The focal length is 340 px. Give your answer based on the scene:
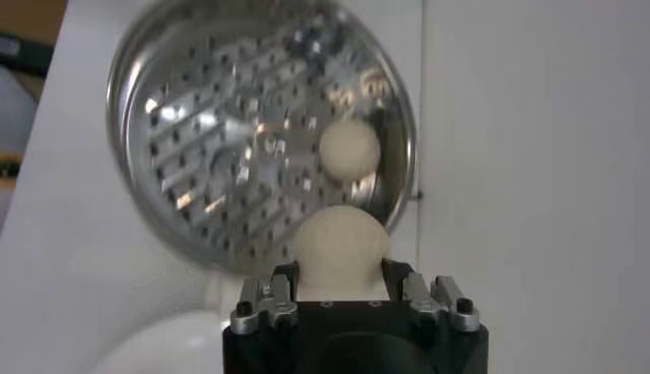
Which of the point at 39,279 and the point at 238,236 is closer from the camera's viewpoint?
the point at 238,236

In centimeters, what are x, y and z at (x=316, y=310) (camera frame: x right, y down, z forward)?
(-0.5, 5.6, 15.9)

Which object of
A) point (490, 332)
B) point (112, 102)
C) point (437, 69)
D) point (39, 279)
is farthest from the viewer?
point (437, 69)

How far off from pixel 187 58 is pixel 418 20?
0.55 meters

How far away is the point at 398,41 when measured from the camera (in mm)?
676

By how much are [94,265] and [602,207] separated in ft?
1.98

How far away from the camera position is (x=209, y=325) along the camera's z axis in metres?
0.43

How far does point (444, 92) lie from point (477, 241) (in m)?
0.29

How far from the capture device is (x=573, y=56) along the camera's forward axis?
43.2cm

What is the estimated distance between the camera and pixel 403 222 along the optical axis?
61.2cm

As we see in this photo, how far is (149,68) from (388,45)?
0.48 m

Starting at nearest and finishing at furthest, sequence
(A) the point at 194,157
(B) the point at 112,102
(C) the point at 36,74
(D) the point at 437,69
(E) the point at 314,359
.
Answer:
(E) the point at 314,359, (B) the point at 112,102, (A) the point at 194,157, (D) the point at 437,69, (C) the point at 36,74

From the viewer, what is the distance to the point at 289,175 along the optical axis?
1.254 ft

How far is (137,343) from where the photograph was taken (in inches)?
15.52

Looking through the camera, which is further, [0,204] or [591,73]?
[0,204]

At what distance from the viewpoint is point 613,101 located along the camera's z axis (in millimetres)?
383

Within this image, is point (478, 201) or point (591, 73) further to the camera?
point (478, 201)

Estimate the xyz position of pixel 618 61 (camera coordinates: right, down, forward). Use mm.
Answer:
(338, -153, 386)

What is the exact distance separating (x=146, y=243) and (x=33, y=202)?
133mm

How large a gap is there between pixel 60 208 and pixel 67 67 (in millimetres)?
187

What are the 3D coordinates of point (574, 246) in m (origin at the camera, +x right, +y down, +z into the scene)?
(0.295, 0.063, 0.395)

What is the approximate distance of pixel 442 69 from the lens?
65.4 cm

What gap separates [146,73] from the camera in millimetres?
322
